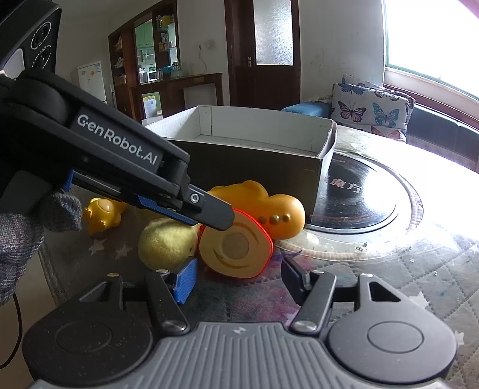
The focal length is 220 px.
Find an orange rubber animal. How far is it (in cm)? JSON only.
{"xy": [280, 214], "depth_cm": 17.7}
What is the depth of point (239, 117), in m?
0.401
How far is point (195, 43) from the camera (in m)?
2.202
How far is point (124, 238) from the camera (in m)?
0.222
